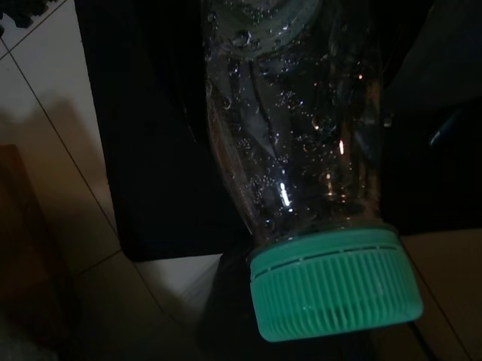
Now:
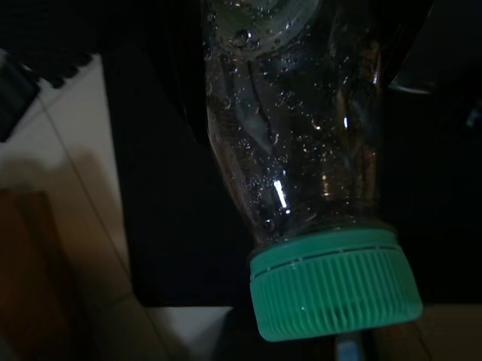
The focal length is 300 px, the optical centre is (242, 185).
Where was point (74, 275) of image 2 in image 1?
[52, 235]
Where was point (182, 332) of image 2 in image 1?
[175, 285]
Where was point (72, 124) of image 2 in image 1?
[43, 68]
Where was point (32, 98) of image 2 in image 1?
out of view
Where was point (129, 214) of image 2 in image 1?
[113, 164]
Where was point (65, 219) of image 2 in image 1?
[39, 174]
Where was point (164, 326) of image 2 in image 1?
[155, 281]
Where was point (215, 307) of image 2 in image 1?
[208, 255]
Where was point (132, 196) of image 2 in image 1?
[115, 144]
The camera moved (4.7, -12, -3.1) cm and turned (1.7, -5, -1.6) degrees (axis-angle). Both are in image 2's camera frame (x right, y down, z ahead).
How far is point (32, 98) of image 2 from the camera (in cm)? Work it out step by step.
Same point in image 1: out of view, so can't triangulate
Depth: about 87.0 cm
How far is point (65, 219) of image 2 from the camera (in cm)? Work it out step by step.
Same point in image 1: (39, 174)
Lens distortion: small
Corrected for the turn = (39, 174) rotated by (-1.7, 5, 1.6) degrees = (76, 178)
Shift in y = 178 - 219 = -41 px
Pixels from centre = 178 - 185 = -7 px
Depth = (focal length * move down - pixels from centre * move ahead) / shift = (300 * (-12) - (-7) * (-3.1)) / (-41) = (-3600 - 21.7) / (-41) = -3621.7 / (-41) = 88.3 cm
